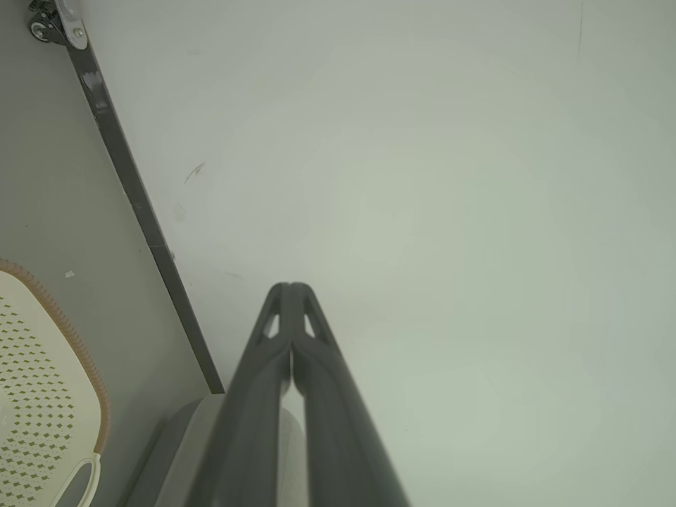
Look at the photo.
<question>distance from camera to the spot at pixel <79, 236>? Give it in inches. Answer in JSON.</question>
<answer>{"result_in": 21.9}</answer>
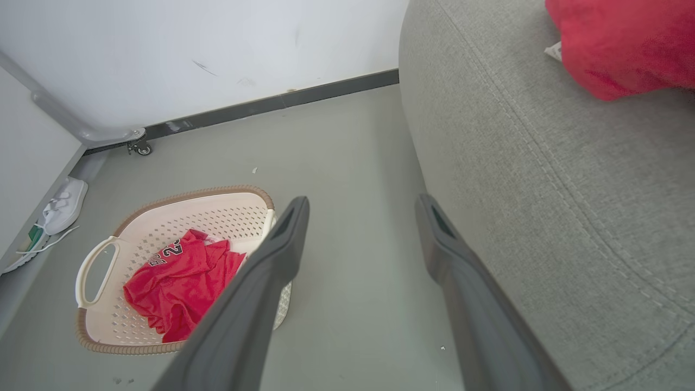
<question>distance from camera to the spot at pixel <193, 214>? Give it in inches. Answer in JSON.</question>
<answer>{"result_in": 18.7}</answer>
